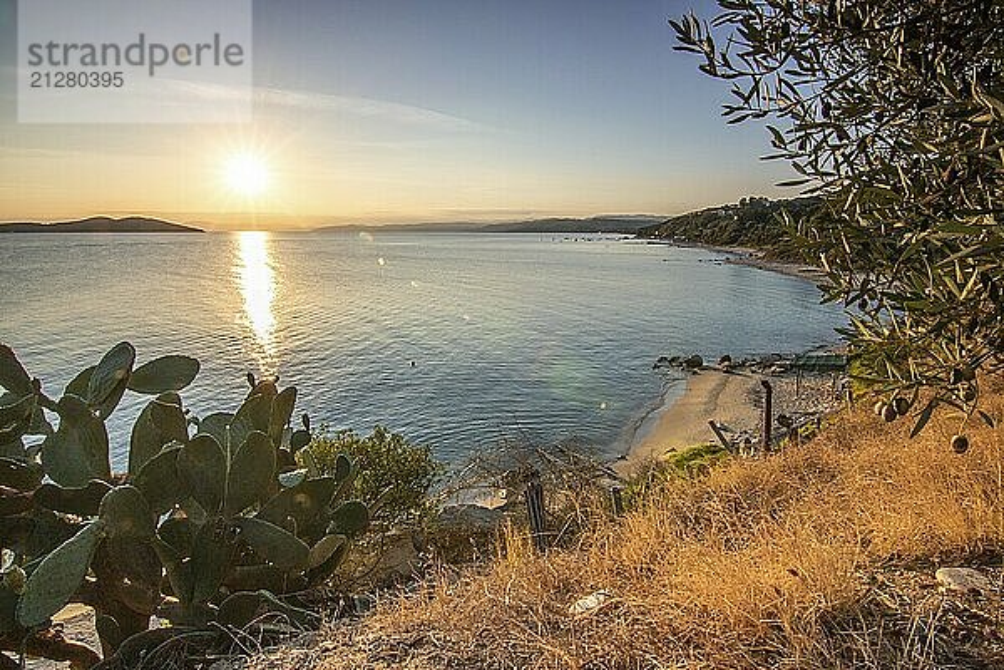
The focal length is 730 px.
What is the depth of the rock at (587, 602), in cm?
344.7
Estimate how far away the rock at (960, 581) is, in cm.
315.6
